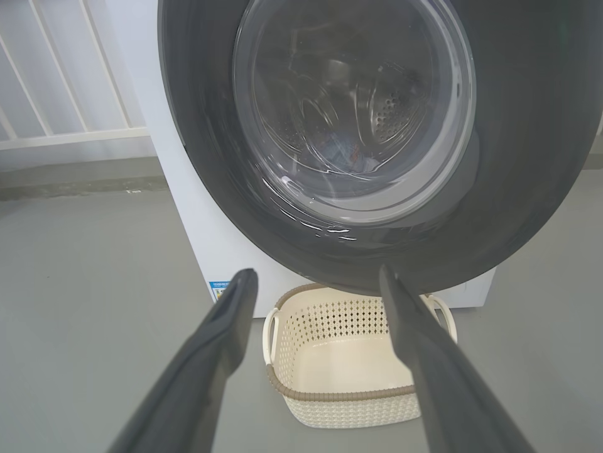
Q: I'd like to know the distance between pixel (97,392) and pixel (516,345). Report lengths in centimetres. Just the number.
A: 76.2
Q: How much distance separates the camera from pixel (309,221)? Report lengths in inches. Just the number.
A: 18.1
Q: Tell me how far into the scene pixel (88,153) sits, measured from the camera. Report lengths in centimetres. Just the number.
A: 126.8
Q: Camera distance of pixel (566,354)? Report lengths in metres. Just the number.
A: 0.495
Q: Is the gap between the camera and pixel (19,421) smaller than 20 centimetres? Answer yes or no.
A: No.
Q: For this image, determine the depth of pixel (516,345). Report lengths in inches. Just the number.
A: 20.7
